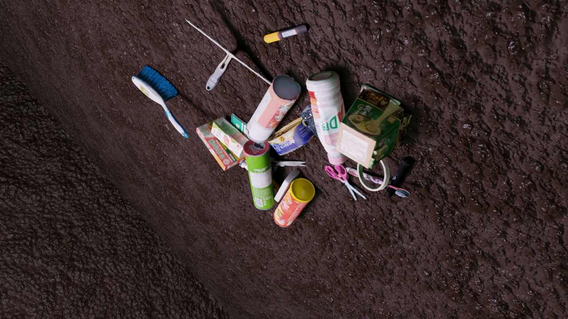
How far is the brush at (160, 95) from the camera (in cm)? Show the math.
Edges: (133, 76), (189, 136)
Physical size across the line of sight ≈ 26.2 cm
Size in pixels = √((189 - 133)² + (136 - 76)²) = 82 px
Focal length ≈ 410 px
Depth = focal length × physical size / size in pixels = 410 × 26.2 / 82 = 131.0 cm
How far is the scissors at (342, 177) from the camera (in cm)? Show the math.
Edges: (329, 165), (365, 199)
Physical size across the line of sight ≈ 12.3 cm
Size in pixels = √((365 - 329)² + (199 - 165)²) = 50 px
Depth = focal length × physical size / size in pixels = 410 × 12.3 / 50 = 100.9 cm
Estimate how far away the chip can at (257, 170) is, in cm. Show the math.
Edges: (256, 142), (263, 210)
Physical size across the line of sight ≈ 19.7 cm
Size in pixels = √((263 - 256)² + (210 - 142)²) = 68 px
Depth = focal length × physical size / size in pixels = 410 × 19.7 / 68 = 118.8 cm
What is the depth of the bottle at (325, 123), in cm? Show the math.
Edges: (321, 71), (336, 164)
Physical size across the line of sight ≈ 19.8 cm
Size in pixels = √((336 - 321)² + (164 - 71)²) = 94 px
Depth = focal length × physical size / size in pixels = 410 × 19.8 / 94 = 86.4 cm
